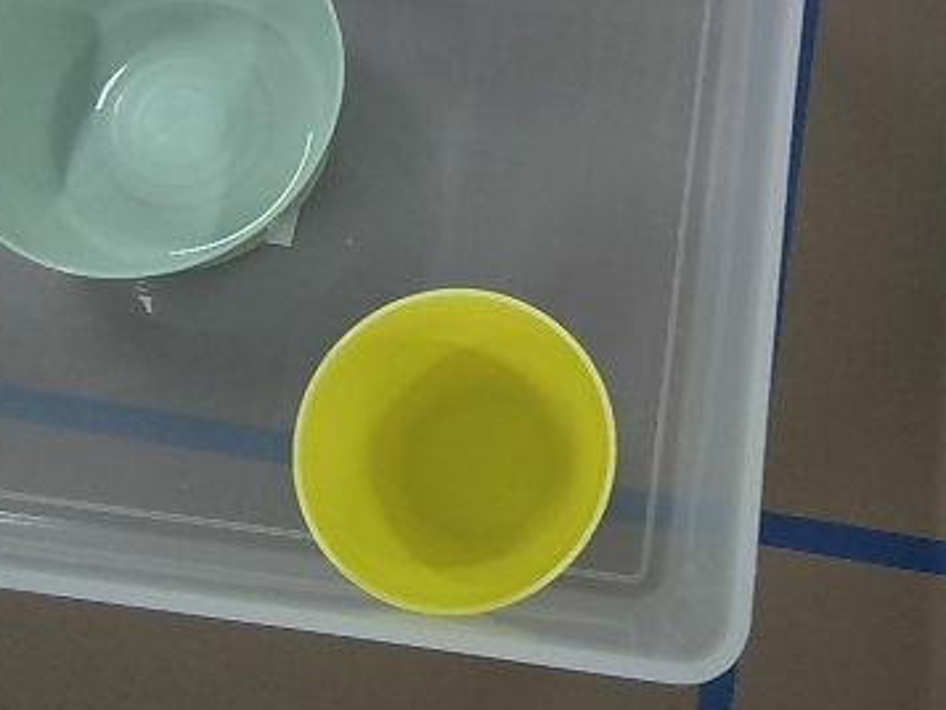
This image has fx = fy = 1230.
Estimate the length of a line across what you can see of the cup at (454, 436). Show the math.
Real span ≈ 7.7 cm
Endpoints: (454, 290), (454, 615)
Span in pixels = 615 − 290 = 325 px
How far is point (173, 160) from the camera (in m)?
0.395
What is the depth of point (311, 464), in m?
0.300
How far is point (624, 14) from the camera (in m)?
0.409
